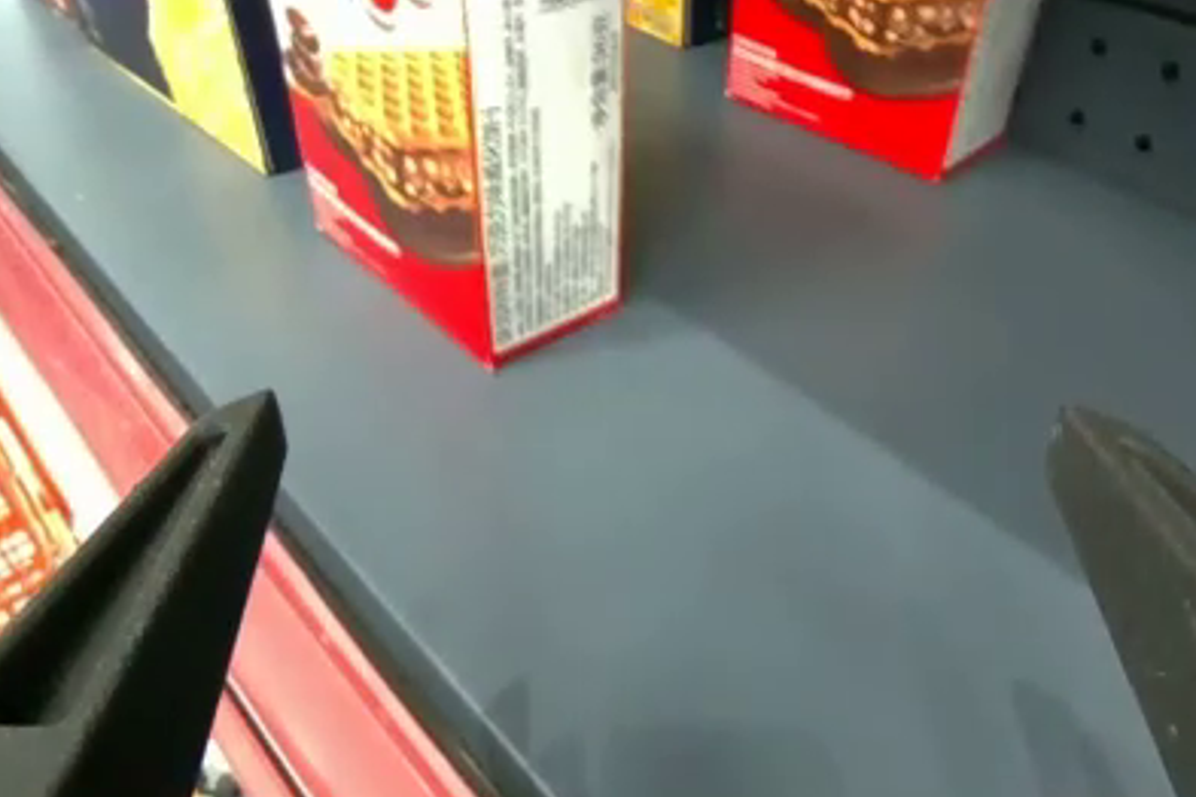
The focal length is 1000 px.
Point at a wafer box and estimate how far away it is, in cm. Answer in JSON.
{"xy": [887, 1], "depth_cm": 31.7}
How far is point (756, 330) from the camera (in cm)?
28.4
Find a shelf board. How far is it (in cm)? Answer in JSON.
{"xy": [689, 552], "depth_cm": 22.9}
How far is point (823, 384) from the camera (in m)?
0.269
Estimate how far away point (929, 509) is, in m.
0.239
